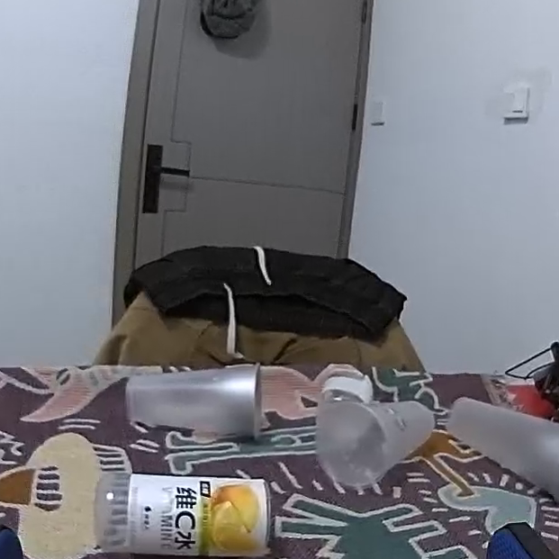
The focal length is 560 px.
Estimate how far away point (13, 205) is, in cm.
169.9
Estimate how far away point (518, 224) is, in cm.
127.8
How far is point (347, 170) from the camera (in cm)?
204.4
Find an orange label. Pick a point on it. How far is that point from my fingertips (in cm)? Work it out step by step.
Where the fingertips would meet: pixel (249, 507), depth ~ 13.1 cm
Orange label: pixel (185, 514), depth ~ 39.3 cm
Forward = object depth - fingertip depth = 39.3 - 13.1 = 26.2 cm
Right of the fingertips ~ -4.7 cm
Down from the fingertips ~ 7.6 cm
Total distance = sqrt(forward**2 + right**2 + down**2) = sqrt(26.2**2 + (-4.7)**2 + 7.6**2) = 27.7 cm
